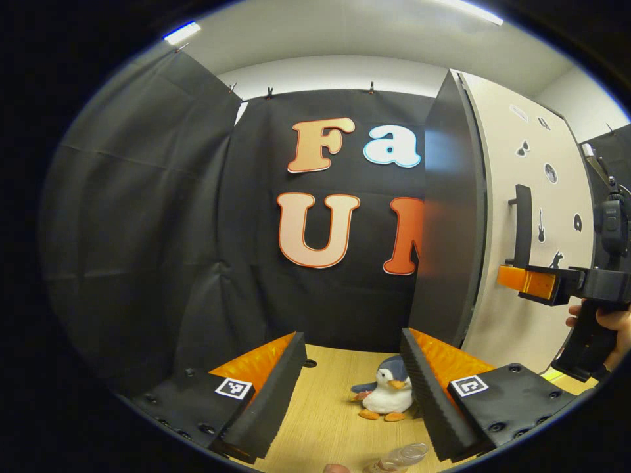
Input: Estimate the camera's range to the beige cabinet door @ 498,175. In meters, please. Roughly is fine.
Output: 0.22 m.
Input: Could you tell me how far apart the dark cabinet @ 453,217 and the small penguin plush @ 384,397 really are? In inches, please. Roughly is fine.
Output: 18 in.
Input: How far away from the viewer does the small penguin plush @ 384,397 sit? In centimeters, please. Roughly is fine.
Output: 32 cm.
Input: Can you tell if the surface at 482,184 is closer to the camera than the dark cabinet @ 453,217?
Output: Yes.
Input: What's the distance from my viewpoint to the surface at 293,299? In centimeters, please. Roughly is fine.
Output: 79 cm.
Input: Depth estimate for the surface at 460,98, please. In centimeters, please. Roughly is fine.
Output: 24 cm.
